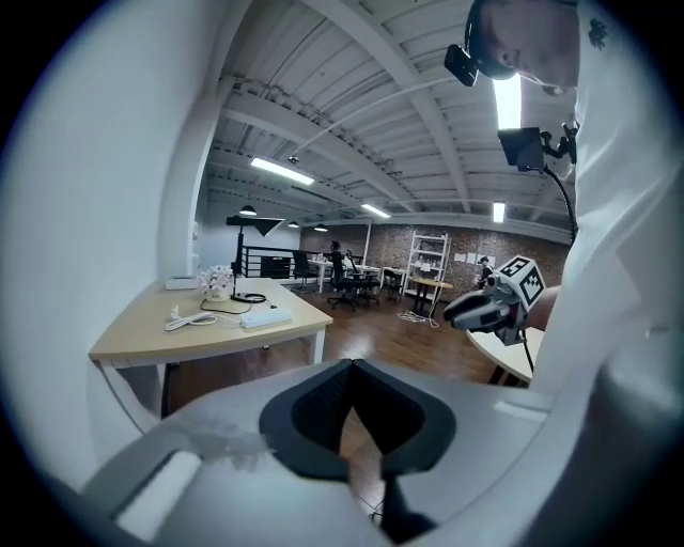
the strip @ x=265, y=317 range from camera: 2.1 ft
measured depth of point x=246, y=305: 2.6 ft
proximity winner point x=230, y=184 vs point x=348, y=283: Point x=348, y=283
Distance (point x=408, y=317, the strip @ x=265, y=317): 9.1 ft
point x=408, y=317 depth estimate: 9.4 ft
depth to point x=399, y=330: 7.6 ft
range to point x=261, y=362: 4.3 ft
